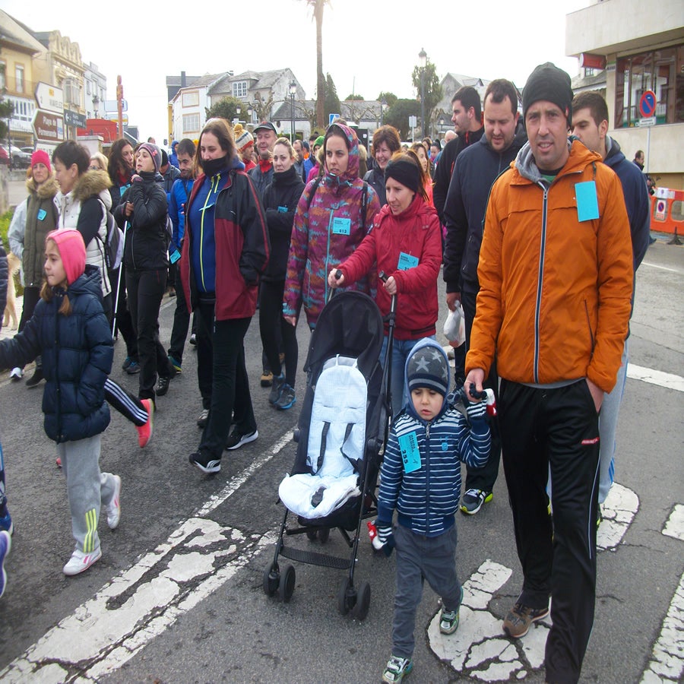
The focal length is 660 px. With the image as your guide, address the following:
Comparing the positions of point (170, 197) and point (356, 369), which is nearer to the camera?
point (356, 369)

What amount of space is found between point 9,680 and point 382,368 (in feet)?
7.80

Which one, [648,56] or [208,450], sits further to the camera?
[648,56]

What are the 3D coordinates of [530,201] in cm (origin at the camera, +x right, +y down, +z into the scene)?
(75, -56, 260)

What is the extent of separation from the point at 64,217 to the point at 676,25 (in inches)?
863

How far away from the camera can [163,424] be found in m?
5.63

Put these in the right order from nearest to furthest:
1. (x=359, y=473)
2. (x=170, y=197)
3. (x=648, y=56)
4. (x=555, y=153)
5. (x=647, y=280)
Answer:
(x=555, y=153), (x=359, y=473), (x=170, y=197), (x=647, y=280), (x=648, y=56)

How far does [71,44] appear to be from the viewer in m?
79.9

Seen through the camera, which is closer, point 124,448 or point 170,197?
point 124,448

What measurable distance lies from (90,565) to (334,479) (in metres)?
1.46

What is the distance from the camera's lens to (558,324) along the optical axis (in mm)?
2537

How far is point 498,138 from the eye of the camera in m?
3.91

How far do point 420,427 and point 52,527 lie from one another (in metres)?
2.56

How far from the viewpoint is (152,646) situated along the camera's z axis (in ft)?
9.74

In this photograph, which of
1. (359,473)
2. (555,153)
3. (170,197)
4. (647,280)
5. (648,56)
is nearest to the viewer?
(555,153)

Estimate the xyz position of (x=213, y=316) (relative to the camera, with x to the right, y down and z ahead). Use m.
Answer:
(-0.95, -0.19, 4.82)

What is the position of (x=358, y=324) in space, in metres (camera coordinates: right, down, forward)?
(0.10, -0.10, 3.85)

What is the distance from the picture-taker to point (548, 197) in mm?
2555

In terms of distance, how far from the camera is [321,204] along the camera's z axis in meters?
4.73

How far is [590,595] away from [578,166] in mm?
1665

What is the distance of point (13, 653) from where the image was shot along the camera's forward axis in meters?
2.97

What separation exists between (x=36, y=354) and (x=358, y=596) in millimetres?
2150

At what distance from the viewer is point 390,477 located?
2873 mm
